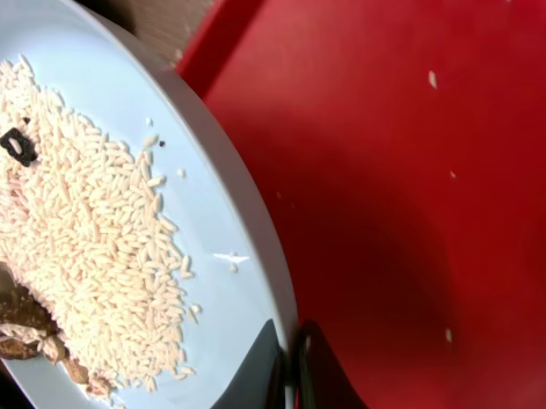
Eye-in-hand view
Depth-wise, pixel (522,184) or pixel (445,380): which comes first? Tell me briefly.
=> That's pixel (522,184).
What distance separates pixel (320,82) from the camera? Tell me briefly.
=> I'd estimate 18.5cm.
If I drew a straight line from pixel (356,182) to pixel (297,72), how long would it be? Tell me briefly.
=> That's roughly 6.3cm.
Report the depth value at pixel (290,31). Tell me briefly.
=> 18.5cm from the camera.
What's the depth of pixel (544,87) in this frame? Tell me briefly.
=> 15.5cm or so.
